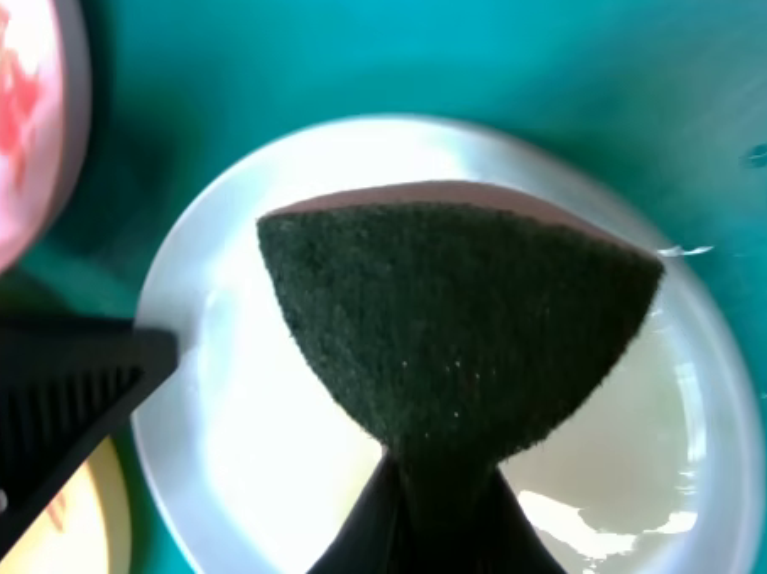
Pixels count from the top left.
> Planning a pinch grasp on the dark sponge: how wide is it?
0.046 m.
> Not the pixel distance, the real one: how far is the plate seen at (637, 487) from the dark sponge seen at (465, 309)?
0.120 m.
> depth from camera for the dark sponge
0.071 m.
> Please report the distance between the lens and the plate seen at (637, 487).
0.159 m.
